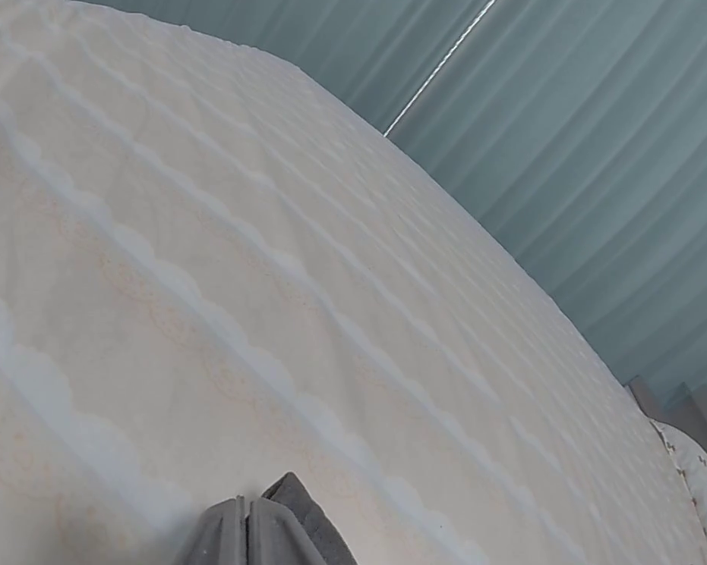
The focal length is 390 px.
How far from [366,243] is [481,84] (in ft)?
3.638

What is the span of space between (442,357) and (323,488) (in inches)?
6.81

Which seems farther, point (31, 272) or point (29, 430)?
point (31, 272)

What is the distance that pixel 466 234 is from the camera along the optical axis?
761mm

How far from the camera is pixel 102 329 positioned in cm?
11.7

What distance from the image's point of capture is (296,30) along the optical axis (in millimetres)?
1232

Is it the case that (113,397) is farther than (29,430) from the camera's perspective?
Yes

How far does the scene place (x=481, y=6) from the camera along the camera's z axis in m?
1.097

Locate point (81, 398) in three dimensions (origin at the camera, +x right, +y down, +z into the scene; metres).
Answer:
(-0.080, 0.035, 0.096)

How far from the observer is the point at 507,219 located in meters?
1.340

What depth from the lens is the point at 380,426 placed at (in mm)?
189

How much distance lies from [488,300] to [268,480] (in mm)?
446

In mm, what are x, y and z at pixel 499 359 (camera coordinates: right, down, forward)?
(146, 74, 389)

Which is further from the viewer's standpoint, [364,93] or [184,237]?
[364,93]

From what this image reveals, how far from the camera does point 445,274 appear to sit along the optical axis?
457 millimetres

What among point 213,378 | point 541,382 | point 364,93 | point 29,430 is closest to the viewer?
point 29,430

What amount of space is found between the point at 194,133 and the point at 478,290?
386mm

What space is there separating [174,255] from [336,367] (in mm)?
97

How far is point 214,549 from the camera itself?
6.8 centimetres

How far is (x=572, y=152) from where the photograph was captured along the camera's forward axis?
3.974 ft

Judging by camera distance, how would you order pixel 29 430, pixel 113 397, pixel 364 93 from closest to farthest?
pixel 29 430 → pixel 113 397 → pixel 364 93

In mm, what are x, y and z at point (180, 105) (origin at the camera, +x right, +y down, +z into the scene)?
(-142, -158, 302)
